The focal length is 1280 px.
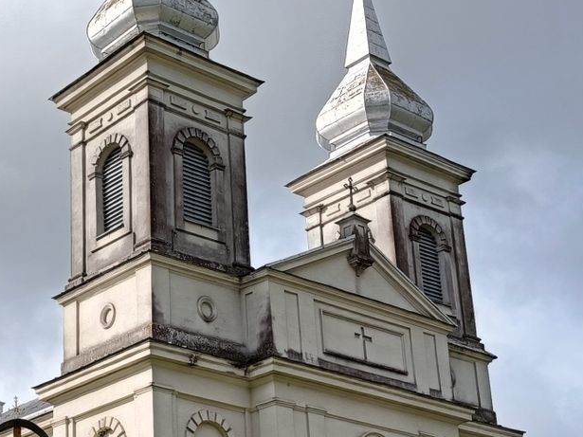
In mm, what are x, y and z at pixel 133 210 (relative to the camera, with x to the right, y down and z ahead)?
(-2802, -139, 22544)

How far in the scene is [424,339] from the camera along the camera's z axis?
25.3 m

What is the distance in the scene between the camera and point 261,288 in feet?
74.3

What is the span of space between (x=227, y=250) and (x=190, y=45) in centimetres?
417

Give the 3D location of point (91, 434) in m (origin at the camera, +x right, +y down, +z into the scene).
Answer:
(-3.41, 3.71, 21.54)

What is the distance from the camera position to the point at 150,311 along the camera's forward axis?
836 inches

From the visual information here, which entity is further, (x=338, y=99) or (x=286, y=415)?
(x=338, y=99)

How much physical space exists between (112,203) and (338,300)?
14.8 ft

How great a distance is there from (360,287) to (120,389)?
553 centimetres

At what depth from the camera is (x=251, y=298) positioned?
22752 millimetres

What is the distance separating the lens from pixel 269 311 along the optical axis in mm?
22346

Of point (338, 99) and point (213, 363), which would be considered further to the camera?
point (338, 99)

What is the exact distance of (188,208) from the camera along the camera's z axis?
23102 mm

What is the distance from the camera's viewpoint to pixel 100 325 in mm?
22301

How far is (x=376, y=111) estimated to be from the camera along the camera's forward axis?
29338mm

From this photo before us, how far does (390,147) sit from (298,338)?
7.15 metres

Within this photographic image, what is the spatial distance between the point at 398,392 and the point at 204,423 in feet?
13.8

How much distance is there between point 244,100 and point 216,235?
2.97 meters

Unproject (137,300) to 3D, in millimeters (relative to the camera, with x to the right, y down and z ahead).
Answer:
(-2606, 1402, 21591)

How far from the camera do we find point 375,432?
915 inches
